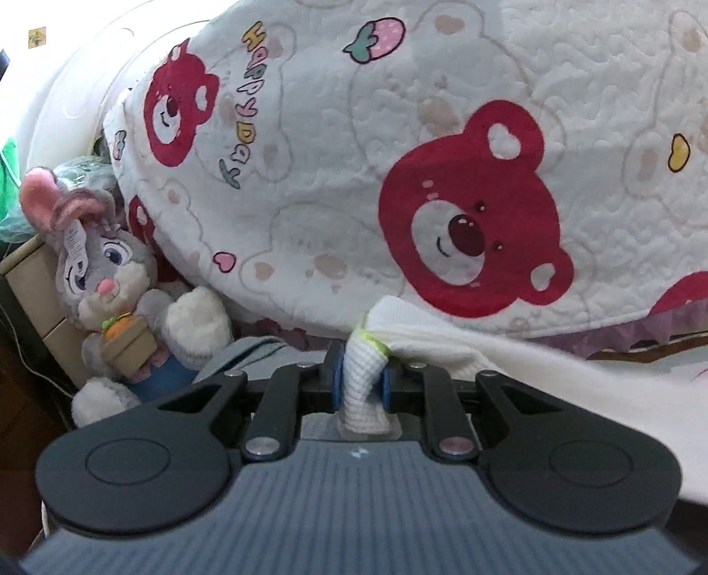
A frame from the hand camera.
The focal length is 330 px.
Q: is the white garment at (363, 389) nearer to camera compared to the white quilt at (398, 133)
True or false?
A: True.
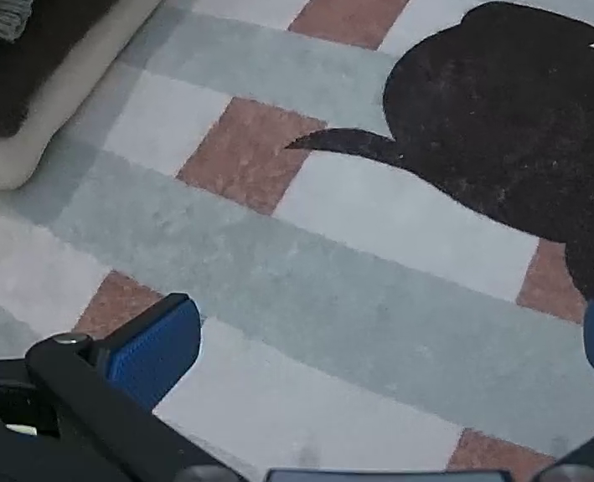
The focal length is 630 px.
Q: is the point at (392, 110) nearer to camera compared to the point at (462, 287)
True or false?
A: False.
